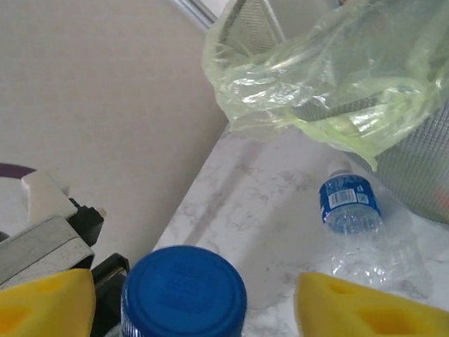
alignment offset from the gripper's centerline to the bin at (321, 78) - 6.9 cm right, then 3.4 cm up
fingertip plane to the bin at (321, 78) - 11.7 cm
